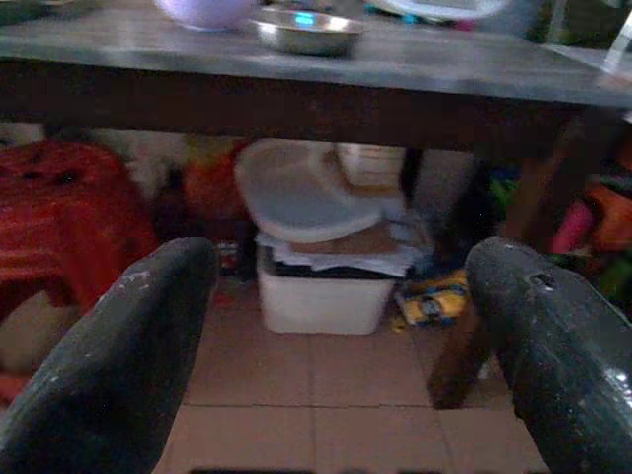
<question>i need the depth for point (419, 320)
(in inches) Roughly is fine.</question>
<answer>Around 41 in.</answer>
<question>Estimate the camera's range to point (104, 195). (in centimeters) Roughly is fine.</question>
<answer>Close to 63 cm.</answer>
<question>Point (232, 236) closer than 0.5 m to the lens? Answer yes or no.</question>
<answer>no</answer>
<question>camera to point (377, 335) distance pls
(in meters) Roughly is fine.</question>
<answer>Looks like 1.06 m.</answer>
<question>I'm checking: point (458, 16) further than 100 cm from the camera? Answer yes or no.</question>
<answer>no</answer>
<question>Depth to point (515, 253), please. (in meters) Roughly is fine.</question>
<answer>Looks like 0.09 m.</answer>
